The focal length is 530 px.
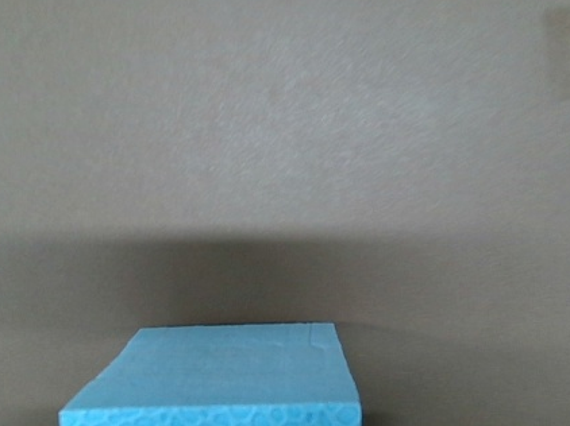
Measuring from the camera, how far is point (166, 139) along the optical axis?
162 mm

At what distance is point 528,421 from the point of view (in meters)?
0.167

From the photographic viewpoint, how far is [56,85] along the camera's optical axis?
0.527 ft

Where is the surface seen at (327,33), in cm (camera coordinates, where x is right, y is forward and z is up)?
(1.3, 16.1, 5.5)

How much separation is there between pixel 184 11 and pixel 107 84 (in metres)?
0.033

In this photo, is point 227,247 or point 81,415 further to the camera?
point 227,247

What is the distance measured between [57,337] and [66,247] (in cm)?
2.9

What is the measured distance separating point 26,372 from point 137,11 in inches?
4.72

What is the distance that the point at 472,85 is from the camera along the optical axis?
0.532ft

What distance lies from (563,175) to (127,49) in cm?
14.0

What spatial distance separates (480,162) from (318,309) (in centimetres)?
6.8

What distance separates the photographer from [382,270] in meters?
0.164

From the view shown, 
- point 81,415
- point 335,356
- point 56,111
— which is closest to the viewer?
point 81,415

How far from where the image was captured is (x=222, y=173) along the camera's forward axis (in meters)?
0.162

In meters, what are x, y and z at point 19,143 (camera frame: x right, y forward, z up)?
(-0.083, 0.161, 0.022)

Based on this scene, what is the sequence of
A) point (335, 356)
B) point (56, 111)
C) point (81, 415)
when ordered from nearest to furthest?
point (81, 415) → point (335, 356) → point (56, 111)

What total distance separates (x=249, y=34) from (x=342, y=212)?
62 millimetres

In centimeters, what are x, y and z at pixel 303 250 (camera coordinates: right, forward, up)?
(0.6, 16.4, -1.2)

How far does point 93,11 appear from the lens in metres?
0.160

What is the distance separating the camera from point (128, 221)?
16.3 cm

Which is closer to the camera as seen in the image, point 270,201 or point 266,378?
point 266,378

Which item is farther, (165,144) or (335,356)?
(165,144)

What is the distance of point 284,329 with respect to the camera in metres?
0.159
